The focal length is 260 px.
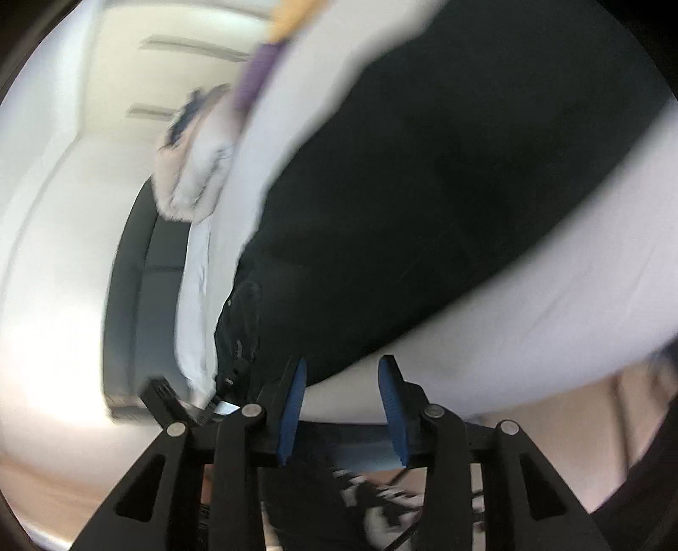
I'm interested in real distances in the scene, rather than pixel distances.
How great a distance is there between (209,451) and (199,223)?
152.9 centimetres

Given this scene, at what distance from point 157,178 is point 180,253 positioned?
0.638m

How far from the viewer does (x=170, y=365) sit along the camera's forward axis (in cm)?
128.6

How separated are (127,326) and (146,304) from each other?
20.2cm

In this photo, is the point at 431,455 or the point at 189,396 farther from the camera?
the point at 189,396

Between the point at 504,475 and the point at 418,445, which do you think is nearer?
the point at 504,475

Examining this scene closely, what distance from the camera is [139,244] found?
1342mm

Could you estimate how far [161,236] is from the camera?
56.21 inches

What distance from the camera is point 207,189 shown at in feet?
3.532

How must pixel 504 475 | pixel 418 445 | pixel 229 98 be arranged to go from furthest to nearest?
pixel 229 98 > pixel 418 445 > pixel 504 475

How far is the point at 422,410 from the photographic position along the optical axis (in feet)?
0.251

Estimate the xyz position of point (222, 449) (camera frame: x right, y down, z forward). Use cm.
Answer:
(-3.2, 4.4, 5.6)

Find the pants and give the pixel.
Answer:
(424, 191)

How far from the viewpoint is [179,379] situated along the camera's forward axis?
1.289 meters

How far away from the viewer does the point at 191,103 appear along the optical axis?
2.915 feet

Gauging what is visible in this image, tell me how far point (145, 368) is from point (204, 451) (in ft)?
5.408

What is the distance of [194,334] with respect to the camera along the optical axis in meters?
1.067

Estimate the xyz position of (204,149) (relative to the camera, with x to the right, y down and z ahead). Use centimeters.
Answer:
(-56.5, -59.6, 87.1)
